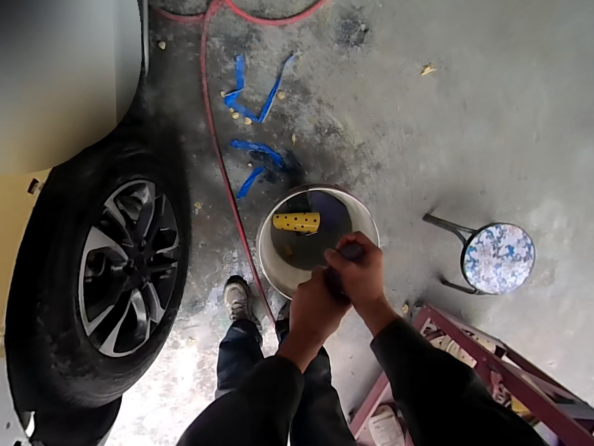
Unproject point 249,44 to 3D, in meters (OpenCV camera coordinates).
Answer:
(-0.158, -0.591, 0.907)

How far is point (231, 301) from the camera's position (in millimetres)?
992

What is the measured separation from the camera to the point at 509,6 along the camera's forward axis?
92.3cm

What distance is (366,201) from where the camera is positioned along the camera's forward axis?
0.999 m

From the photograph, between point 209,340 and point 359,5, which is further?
point 209,340

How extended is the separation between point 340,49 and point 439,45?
335 millimetres

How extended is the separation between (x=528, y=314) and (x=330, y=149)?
99.2 cm

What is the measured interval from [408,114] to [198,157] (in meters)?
0.754

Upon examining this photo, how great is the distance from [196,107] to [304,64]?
39.3cm

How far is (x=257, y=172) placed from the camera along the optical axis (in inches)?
38.51

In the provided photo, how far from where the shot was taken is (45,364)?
0.433 metres

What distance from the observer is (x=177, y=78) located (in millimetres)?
918

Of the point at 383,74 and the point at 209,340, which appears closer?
the point at 383,74

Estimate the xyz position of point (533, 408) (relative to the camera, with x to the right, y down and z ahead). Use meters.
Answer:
(0.467, 0.366, 0.540)

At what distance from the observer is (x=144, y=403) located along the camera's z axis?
3.591 feet

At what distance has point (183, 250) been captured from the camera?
3.191ft

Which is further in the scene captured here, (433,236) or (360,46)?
(433,236)

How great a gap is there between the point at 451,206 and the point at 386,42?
23.72 inches

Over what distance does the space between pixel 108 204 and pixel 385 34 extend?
3.126 ft

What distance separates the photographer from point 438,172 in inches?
38.52

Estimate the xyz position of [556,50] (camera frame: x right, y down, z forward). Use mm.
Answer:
(831, -554, 878)
